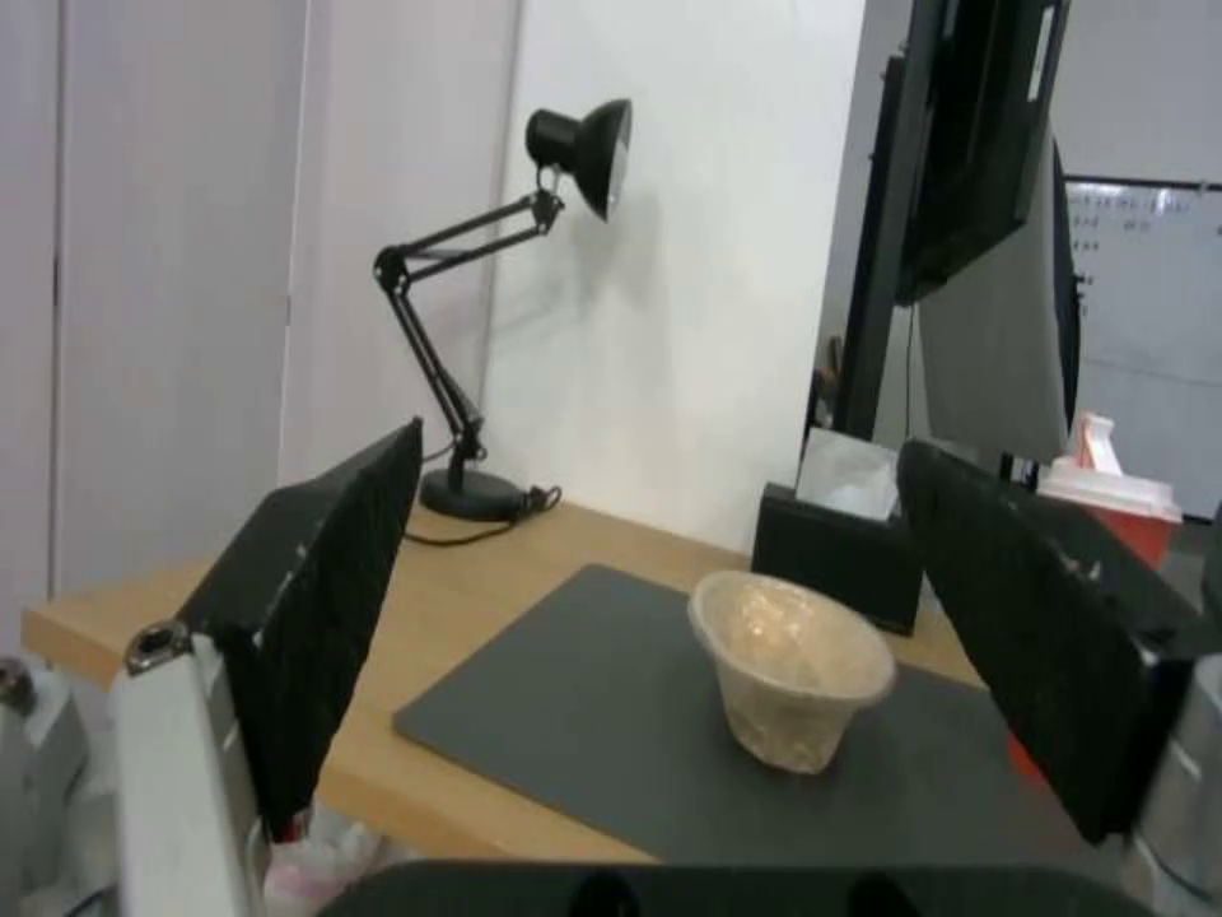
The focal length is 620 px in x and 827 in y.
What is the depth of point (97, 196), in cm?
81.1
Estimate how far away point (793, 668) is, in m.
0.519
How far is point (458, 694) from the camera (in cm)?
46.1
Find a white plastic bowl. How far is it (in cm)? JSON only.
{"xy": [800, 660], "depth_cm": 52.3}
